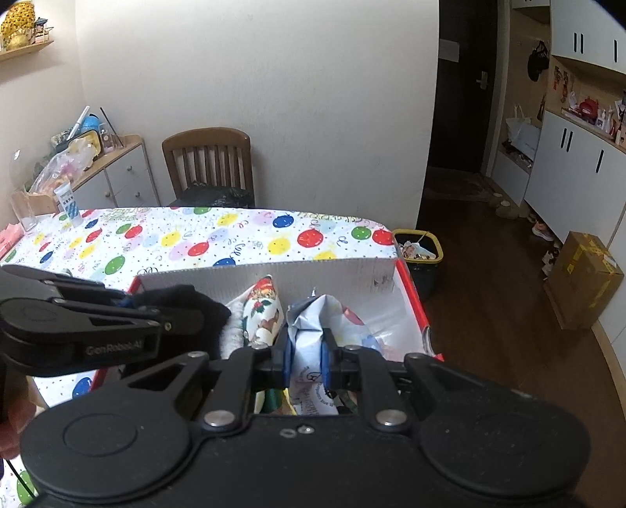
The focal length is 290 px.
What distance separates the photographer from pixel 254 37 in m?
0.825

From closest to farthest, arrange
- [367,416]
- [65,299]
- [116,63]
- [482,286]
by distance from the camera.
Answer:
[367,416] → [65,299] → [116,63] → [482,286]

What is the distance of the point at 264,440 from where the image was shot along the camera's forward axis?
1.99 inches

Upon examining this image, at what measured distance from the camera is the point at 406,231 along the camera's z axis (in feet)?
4.166

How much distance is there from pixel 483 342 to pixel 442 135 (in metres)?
2.032

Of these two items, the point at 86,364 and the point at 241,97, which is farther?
the point at 241,97

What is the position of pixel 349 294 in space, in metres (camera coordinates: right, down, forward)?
(0.046, 0.029, 0.302)

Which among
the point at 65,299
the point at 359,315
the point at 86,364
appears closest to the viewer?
the point at 86,364

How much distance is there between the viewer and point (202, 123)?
1.066 meters

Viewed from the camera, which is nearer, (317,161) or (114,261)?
(114,261)

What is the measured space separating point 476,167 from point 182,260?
295.4 centimetres

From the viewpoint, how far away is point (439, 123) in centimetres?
224.6

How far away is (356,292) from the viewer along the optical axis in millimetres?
301

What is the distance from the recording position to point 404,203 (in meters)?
1.225

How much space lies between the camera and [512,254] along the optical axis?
1582 mm

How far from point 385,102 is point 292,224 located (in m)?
0.771

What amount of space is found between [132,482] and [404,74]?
119.1 cm

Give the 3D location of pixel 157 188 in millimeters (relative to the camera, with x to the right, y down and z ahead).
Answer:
(-742, -388, 1285)

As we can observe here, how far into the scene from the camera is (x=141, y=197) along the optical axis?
116.5cm

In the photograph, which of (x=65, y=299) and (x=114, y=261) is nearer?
(x=65, y=299)

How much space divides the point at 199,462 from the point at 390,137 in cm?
119.2

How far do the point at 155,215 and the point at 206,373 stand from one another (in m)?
0.593

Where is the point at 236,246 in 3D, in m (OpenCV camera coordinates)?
(-0.116, -0.034, 0.474)
